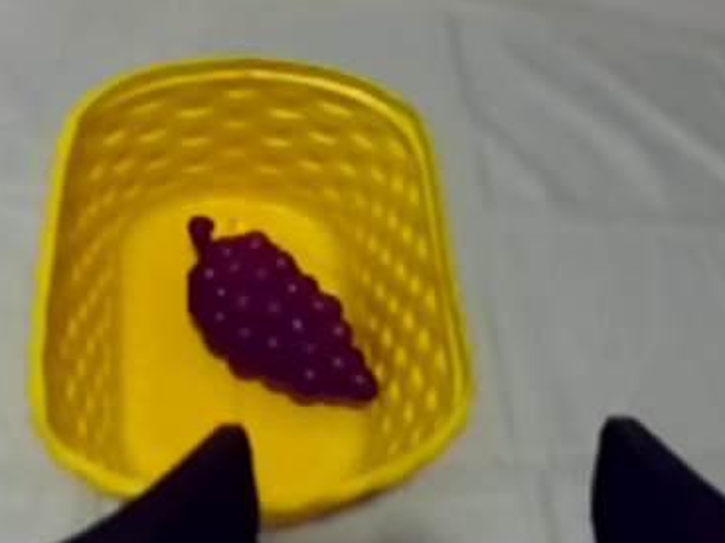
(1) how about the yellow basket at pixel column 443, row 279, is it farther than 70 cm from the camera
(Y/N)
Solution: N
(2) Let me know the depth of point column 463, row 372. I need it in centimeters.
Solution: 31.1
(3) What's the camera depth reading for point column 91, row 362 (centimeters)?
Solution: 33.9
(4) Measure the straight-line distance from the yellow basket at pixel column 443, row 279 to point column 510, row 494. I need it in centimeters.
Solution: 13.4
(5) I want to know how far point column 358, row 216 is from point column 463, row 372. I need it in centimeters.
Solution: 12.3
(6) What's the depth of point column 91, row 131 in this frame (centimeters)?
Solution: 33.2
